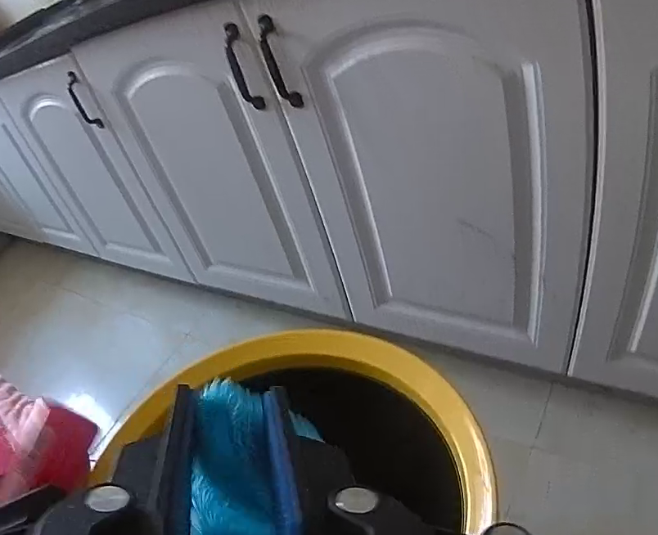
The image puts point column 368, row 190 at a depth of 26.5 inches.
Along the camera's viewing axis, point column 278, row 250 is 34.6 inches out.
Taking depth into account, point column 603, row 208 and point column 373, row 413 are 14.2 inches apart.
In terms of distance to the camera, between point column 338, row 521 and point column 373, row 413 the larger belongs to point column 373, row 413.
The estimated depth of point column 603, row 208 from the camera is 19.9 inches.
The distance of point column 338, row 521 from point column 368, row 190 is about 24.5 inches.
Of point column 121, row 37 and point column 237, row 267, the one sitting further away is point column 237, row 267.
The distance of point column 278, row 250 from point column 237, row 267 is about 5.9 inches.
